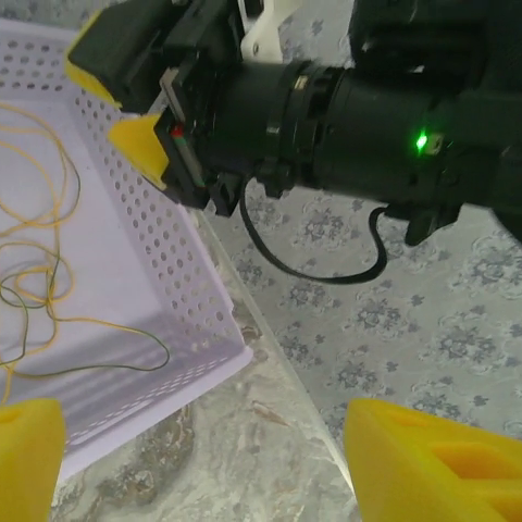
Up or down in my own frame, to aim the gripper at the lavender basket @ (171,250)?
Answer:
down
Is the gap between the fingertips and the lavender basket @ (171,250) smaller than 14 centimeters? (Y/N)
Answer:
N
